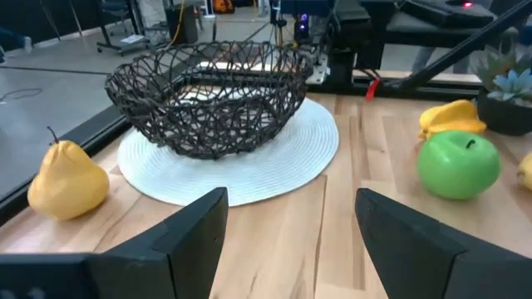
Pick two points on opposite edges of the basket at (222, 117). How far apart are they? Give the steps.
Actual size ≈ 26.2 cm
Opposite edges: (111, 100), (302, 100)
Size in pixels = 302 − 111 = 191 px
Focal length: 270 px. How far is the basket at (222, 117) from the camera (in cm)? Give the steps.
Depth = focal length × actual size ÷ size in pixels = 270 × 26.2 ÷ 191 = 37.0 cm
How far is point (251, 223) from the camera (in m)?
0.305
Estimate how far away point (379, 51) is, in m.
0.931
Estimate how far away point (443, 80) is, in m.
0.568
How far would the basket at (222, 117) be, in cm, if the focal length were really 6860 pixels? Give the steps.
Depth = focal length × actual size ÷ size in pixels = 6860 × 26.2 ÷ 191 = 941.0 cm
